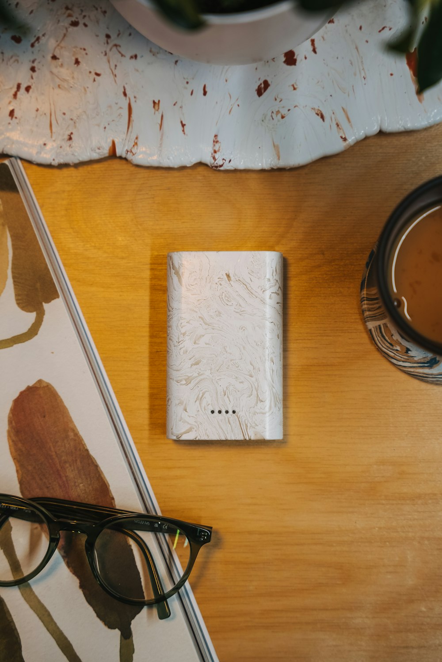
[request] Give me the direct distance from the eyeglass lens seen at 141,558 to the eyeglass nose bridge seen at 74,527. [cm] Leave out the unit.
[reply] 3.5
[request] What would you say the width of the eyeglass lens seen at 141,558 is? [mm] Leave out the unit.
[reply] 46
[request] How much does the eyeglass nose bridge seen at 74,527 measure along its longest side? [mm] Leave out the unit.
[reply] 24
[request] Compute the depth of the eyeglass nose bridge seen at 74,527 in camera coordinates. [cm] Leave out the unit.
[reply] 31.1
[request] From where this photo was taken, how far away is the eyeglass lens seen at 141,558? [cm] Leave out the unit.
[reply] 31.2
